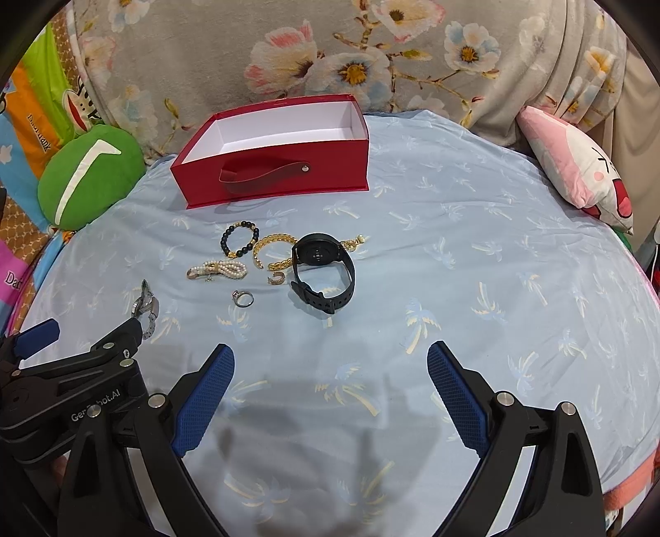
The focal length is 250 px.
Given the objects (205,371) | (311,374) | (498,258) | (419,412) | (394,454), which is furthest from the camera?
(498,258)

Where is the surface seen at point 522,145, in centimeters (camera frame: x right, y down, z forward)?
(59.0, -40.7, 54.5)

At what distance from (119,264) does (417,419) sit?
0.464m

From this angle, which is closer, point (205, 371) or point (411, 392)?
point (205, 371)

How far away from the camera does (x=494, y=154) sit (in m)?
0.497

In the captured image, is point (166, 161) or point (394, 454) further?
point (166, 161)

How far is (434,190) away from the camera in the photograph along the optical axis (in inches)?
15.71

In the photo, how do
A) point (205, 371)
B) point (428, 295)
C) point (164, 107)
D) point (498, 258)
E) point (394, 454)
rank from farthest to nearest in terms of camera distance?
point (164, 107) → point (498, 258) → point (428, 295) → point (394, 454) → point (205, 371)

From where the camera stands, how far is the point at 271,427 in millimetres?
175

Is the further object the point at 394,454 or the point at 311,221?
the point at 311,221

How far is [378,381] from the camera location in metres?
0.199

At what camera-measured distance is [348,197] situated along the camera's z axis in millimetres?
387

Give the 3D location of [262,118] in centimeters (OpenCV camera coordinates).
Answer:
(-16.0, -36.6, 49.3)

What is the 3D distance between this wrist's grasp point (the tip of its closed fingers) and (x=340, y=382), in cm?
8.7

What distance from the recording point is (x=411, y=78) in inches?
18.89

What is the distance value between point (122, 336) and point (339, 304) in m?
0.185

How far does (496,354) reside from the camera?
20.2 cm

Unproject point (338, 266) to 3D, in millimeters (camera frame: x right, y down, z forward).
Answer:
(8, -12, 287)

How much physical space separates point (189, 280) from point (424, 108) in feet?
2.255

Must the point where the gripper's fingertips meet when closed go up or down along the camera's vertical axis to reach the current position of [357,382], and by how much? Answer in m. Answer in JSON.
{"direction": "down", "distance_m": 0.050}

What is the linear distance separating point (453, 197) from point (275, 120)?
42.2cm

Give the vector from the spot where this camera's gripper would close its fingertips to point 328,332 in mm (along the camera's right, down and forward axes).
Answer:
(-4, 14, 104)

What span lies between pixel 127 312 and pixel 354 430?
0.303 metres

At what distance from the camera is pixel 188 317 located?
247mm

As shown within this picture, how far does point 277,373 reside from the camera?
0.678ft

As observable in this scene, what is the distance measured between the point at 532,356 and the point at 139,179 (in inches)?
36.53

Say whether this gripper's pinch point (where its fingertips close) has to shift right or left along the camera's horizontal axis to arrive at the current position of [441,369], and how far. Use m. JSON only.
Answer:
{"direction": "right", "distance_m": 0.045}
